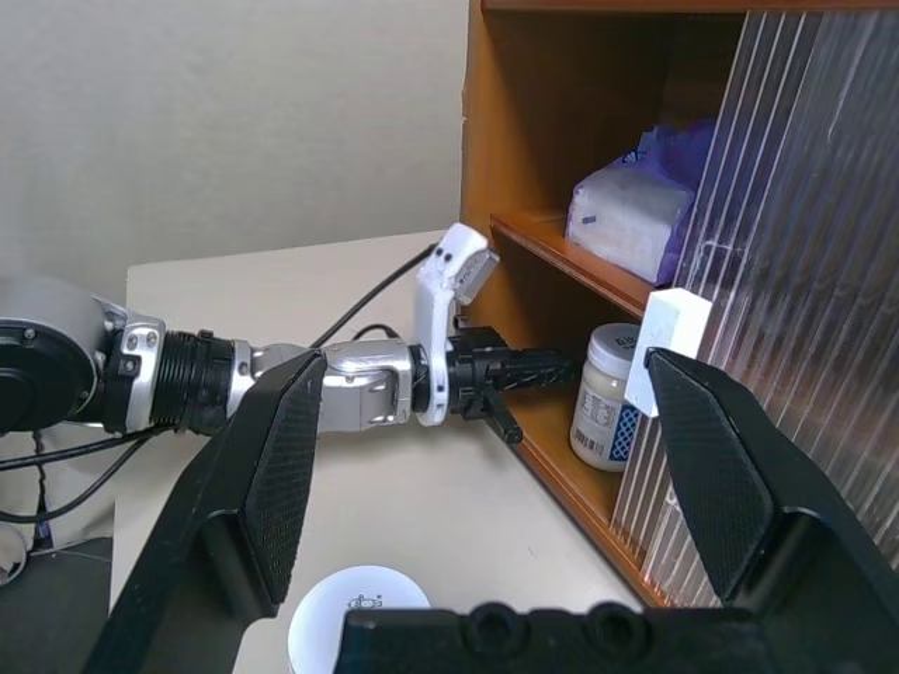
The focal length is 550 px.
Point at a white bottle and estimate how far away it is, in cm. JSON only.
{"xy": [604, 427], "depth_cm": 34.8}
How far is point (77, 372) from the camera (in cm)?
26.5
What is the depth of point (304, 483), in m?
0.09
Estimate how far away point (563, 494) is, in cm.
35.1
